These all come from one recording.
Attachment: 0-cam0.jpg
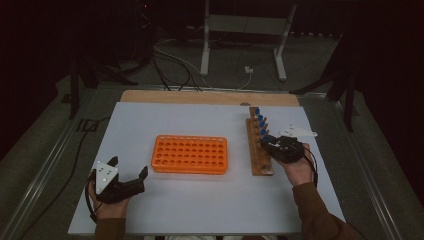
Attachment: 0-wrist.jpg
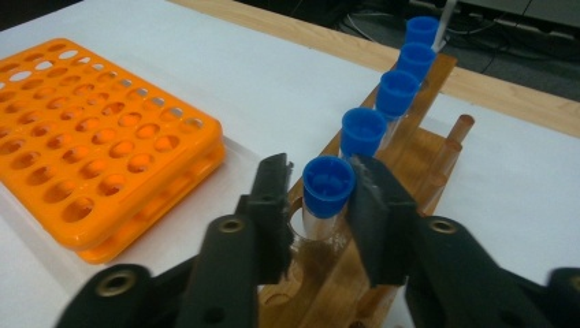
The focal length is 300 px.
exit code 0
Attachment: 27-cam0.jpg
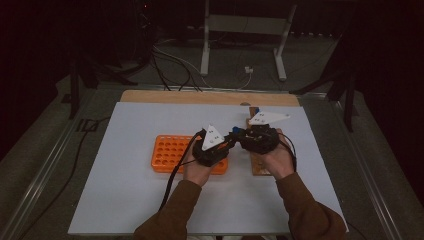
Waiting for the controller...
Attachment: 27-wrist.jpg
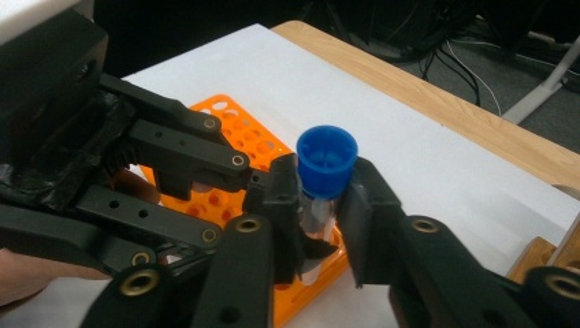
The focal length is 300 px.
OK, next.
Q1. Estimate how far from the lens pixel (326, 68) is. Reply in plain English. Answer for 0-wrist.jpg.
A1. Pixel (326, 68) has a depth from the camera of 35.2 centimetres.

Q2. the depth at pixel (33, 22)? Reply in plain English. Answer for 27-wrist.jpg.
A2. Pixel (33, 22) sits 8.7 centimetres from the camera.

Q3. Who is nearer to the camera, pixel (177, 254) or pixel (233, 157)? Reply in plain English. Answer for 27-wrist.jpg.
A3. Looking at pixel (177, 254) and pixel (233, 157), what sits nearer the lens is pixel (177, 254).

